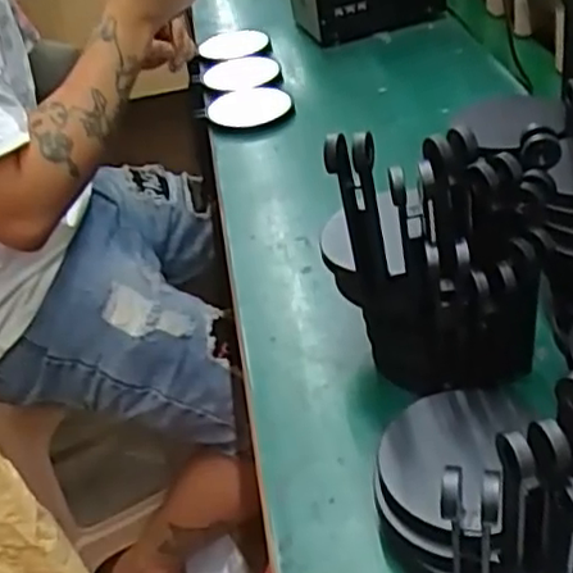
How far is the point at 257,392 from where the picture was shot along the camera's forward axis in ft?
1.75

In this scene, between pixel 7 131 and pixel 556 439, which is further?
pixel 7 131

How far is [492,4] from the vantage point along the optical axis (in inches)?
40.95

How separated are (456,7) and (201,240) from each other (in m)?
0.51

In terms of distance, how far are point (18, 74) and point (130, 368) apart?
395mm

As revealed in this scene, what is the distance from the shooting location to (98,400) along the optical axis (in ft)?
3.08

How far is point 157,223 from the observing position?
3.551 feet

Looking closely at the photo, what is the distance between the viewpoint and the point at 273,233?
2.229 feet

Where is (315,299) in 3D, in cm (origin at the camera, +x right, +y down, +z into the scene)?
(2.3, 1.0, 61.1)

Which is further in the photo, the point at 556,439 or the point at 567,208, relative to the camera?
the point at 567,208

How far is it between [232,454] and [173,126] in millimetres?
560

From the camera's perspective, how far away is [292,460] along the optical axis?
48.2cm

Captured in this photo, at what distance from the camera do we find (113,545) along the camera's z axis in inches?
46.10

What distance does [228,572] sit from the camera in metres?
1.24

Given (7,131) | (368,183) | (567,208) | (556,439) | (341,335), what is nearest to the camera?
(556,439)

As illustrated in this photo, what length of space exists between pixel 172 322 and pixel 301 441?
455 mm

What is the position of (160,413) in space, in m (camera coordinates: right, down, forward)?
(-0.154, 0.155, 0.942)

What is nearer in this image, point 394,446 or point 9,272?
point 394,446

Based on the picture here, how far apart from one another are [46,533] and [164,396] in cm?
24.2

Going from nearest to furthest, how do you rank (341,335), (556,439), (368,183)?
(556,439), (368,183), (341,335)

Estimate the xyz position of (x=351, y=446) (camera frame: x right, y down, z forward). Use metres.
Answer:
(0.041, 0.101, 0.486)

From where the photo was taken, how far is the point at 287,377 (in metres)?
0.54

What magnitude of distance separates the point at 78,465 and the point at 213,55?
859 mm
